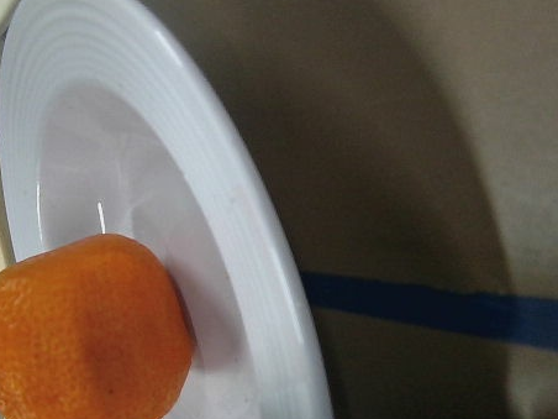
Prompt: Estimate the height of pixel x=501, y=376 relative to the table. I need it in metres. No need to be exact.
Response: 0.00m

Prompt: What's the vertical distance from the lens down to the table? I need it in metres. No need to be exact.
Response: 0.10m

